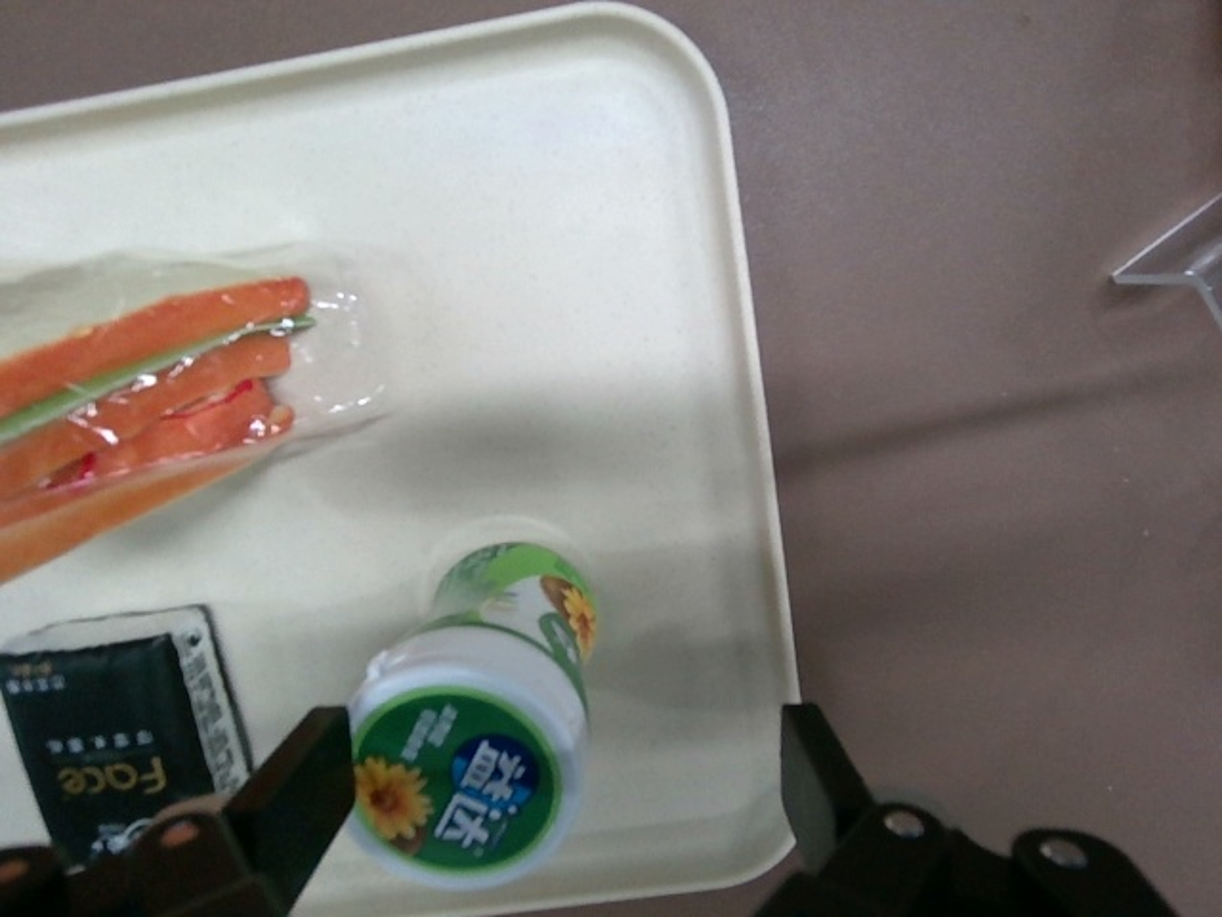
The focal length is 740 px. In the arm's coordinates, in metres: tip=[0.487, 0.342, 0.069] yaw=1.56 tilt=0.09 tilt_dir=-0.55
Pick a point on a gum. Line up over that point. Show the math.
Gum: at (468, 774)
Spot straight below the gripper: (573, 712)
Gap right in the image ≈ -0.021 m
Gap up in the image ≈ -0.009 m
Image right, in the arm's axes = (cos(yaw), sin(yaw)) = (cos(1.56), sin(1.56)) = (0.011, 1.000)
Image up, in the arm's axes = (-sin(yaw), cos(yaw)) = (-1.000, 0.011)
Move = gap right * image right + gap up * image up = -0.021 * (0.011, 1.000) + (-0.009) * (-1.000, 0.011) = (0.009, -0.021) m
Target = tip + move = (0.487, 0.342) + (0.009, -0.021) = (0.496, 0.321) m
Distance to move = sqrt(0.009^2 + (-0.021)^2) = 0.023 m
Lined up before the move (within 0.02 m)? 0.023 >= 0.02, so no
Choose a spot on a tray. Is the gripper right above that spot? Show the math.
Tray: at (575, 287)
Spot straight below the gripper: (573, 712)
Gap right in the image ≈ -0.005 m
Gap up in the image ≈ 0.089 m
Image right, in the arm's axes = (cos(yaw), sin(yaw)) = (cos(1.56), sin(1.56)) = (0.011, 1.000)
Image up, in the arm's axes = (-sin(yaw), cos(yaw)) = (-1.000, 0.011)
Move = gap right * image right + gap up * image up = -0.005 * (0.011, 1.000) + 0.089 * (-1.000, 0.011) = (-0.089, -0.004) m
Target = tip + move = (0.487, 0.342) + (-0.089, -0.004) = (0.398, 0.338) m
Distance to move = sqrt((-0.089)^2 + (-0.004)^2) = 0.089 m
Lined up (within 0.02 m)? 0.089 >= 0.02, so no
